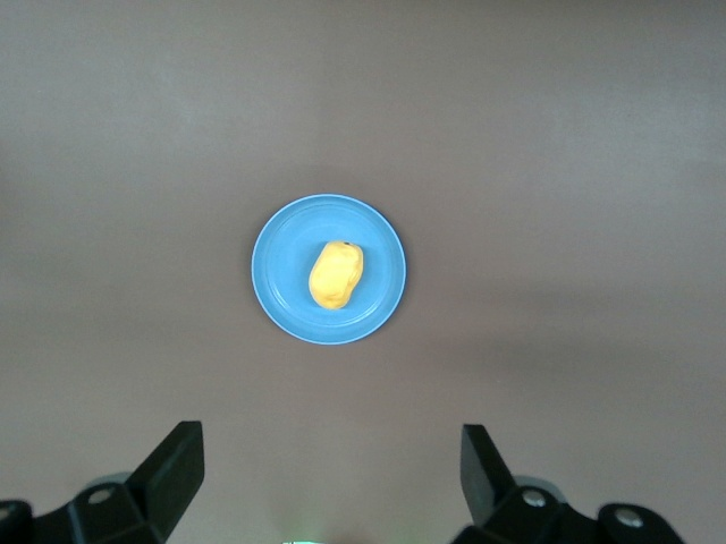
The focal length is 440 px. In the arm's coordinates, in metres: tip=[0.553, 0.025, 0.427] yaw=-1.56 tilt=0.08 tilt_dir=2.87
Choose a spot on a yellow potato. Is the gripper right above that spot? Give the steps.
Yellow potato: pixel (336, 272)
Going straight down, the gripper lands at: (360, 261)
Error right in the picture ≈ -0.029 m
Error up in the picture ≈ -0.011 m
Picture right, in the arm's axes = (cos(yaw), sin(yaw)) = (cos(-1.56), sin(-1.56)) = (0.011, -1.000)
Picture up, in the arm's axes = (-sin(yaw), cos(yaw)) = (1.000, 0.011)
Move = error right × picture right + error up × picture up = -0.029 × (0.011, -1.000) + (-0.011) × (1.000, 0.011) = (-0.011, 0.029) m
Target = tip + move = (0.553, 0.025) + (-0.011, 0.029) = (0.542, 0.054) m
Length of the move = √((-0.011)² + 0.029²) = 0.031 m
Lined up (within 0.02 m)? 0.031 ≥ 0.02, so no
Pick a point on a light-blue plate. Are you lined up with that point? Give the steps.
Light-blue plate: pixel (290, 243)
Going straight down, the gripper lands at: (360, 261)
Error right in the picture ≈ -0.091 m
Error up in the picture ≈ 0.021 m
Picture right, in the arm's axes = (cos(yaw), sin(yaw)) = (cos(-1.56), sin(-1.56)) = (0.011, -1.000)
Picture up, in the arm's axes = (-sin(yaw), cos(yaw)) = (1.000, 0.011)
Move = error right × picture right + error up × picture up = -0.091 × (0.011, -1.000) + 0.021 × (1.000, 0.011) = (0.020, 0.091) m
Target = tip + move = (0.553, 0.025) + (0.020, 0.091) = (0.573, 0.116) m
Length of the move = √(0.020² + 0.091²) = 0.093 m
Lined up (within 0.02 m)? 0.093 ≥ 0.02, so no
